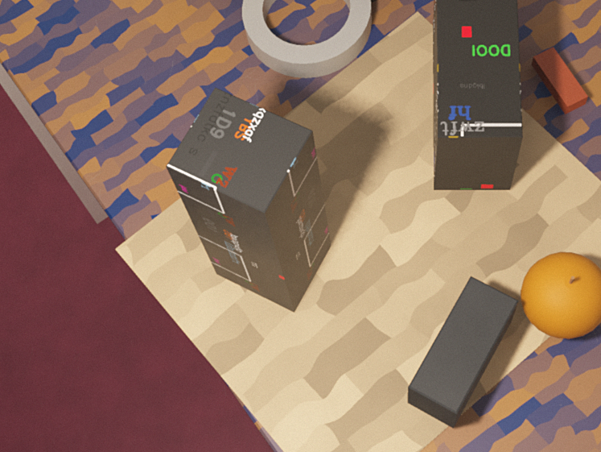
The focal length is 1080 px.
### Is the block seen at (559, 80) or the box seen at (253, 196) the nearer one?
box

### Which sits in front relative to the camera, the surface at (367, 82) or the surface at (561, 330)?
surface at (561, 330)

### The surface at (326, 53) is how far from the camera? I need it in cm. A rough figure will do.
91

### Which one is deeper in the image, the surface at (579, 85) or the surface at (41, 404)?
surface at (41, 404)

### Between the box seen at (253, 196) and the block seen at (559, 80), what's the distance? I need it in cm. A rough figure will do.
35

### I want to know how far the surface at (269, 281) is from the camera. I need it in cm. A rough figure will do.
80

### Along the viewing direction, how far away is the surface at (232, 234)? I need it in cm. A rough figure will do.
74

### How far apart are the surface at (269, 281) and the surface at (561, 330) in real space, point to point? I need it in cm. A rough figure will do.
22

